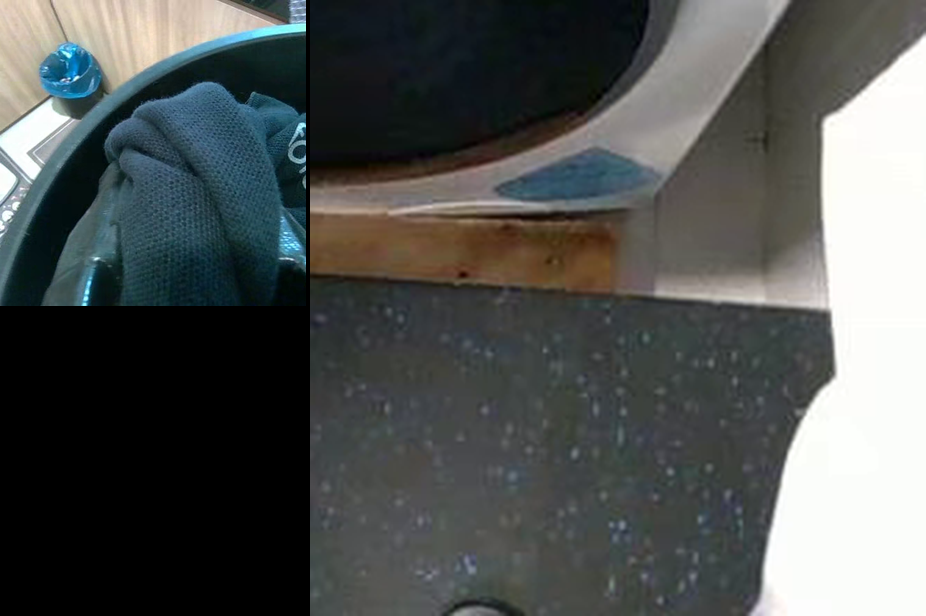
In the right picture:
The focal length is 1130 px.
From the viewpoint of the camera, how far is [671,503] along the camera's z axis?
2.144ft

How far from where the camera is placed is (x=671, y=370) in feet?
2.186

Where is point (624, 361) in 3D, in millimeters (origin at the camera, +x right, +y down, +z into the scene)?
(3, 32, 664)

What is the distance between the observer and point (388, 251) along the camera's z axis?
69.6 centimetres

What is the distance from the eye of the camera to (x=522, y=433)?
650mm

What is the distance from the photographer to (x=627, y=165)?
24.47 inches

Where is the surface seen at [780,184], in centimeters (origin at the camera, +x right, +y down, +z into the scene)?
(11.0, -8.5, 80.1)

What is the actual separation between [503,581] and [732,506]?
140 millimetres

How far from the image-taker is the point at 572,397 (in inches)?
25.86

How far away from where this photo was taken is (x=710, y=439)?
26.07 inches

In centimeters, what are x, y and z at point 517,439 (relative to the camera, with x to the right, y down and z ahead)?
(-5.9, 7.7, 64.9)

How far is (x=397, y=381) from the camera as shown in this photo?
0.647 m

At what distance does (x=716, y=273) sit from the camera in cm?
81.9
